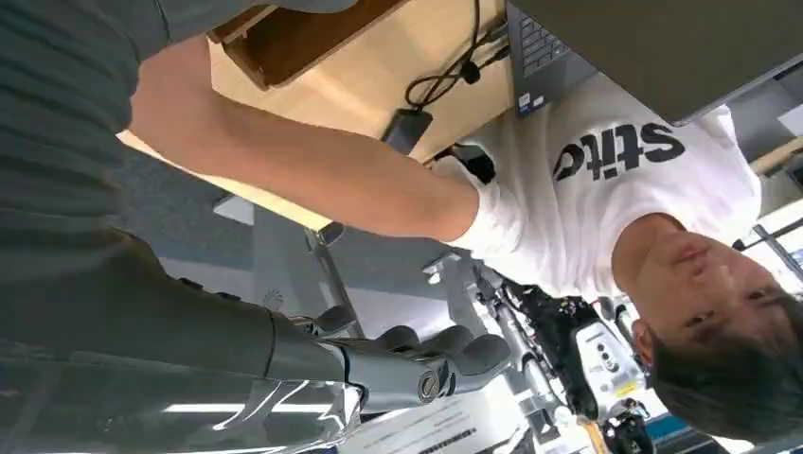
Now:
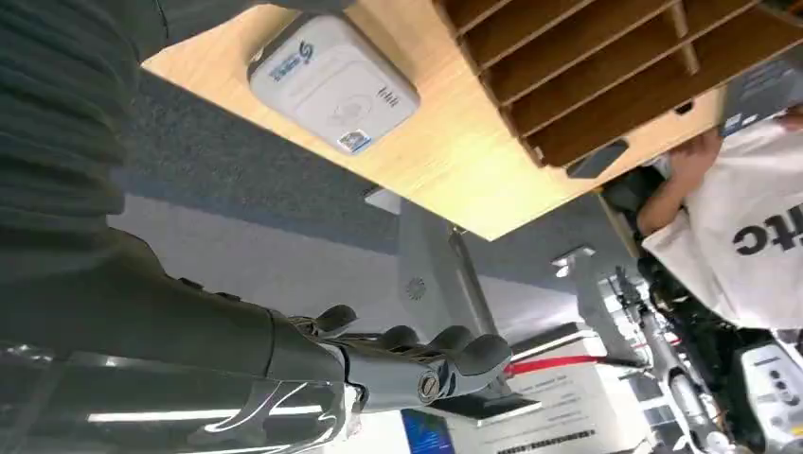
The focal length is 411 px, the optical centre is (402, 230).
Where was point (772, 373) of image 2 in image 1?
[598, 346]
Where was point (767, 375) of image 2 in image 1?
[595, 349]
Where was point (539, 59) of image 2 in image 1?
out of view
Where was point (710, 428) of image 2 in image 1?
[556, 404]
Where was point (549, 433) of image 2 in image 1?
[436, 438]
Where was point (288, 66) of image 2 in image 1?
out of view
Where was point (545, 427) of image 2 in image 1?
[432, 433]
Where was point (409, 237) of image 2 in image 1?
[264, 249]
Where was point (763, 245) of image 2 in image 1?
hidden
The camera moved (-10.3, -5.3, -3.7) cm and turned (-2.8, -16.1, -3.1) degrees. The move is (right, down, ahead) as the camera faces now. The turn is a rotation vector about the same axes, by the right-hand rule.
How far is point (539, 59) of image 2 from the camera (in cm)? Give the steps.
Match in image 1: out of view, so can't triangulate
Depth by eye ~ 23.7 cm
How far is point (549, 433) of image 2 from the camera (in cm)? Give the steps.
Match in image 1: (436, 438)
Lens distortion: small
With the camera's turn undone = (436, 438) rotated by (2.8, 16.1, 3.1) degrees = (544, 430)
Disparity in x = 544 - 549 = -5 px, too small to triangulate
Depth by eye ~ 550.6 cm
